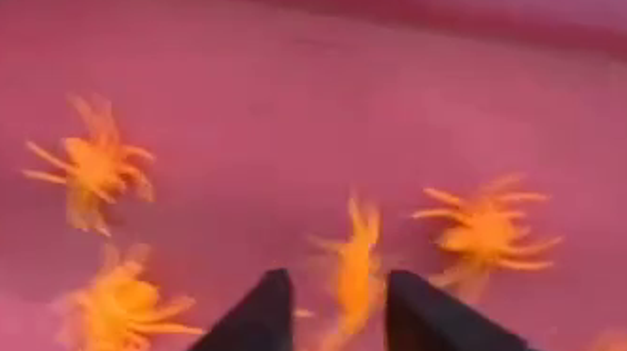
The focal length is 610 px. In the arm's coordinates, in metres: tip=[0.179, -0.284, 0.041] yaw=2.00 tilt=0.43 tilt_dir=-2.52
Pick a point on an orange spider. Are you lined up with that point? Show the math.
Orange spider: at (99, 174)
Where the gripper would land: (346, 274)
Offset right in the picture ≈ -0.064 m
Offset up in the picture ≈ 0.026 m
Picture right, in the arm's axes = (cos(yaw), sin(yaw)) = (cos(2.00), sin(2.00)) = (-0.416, 0.909)
Picture up, in the arm's axes = (-sin(yaw), cos(yaw)) = (-0.909, -0.416)
Move = offset right × picture right + offset up × picture up = -0.064 × (-0.416, 0.909) + 0.026 × (-0.909, -0.416) = (0.003, -0.069) m
Goal = tip + move = (0.179, -0.284) + (0.003, -0.069) = (0.182, -0.353) m
Distance to move = √(0.003² + (-0.069)²) = 0.069 m
Lined up (within 0.02 m)? 0.069 ≥ 0.02, so no
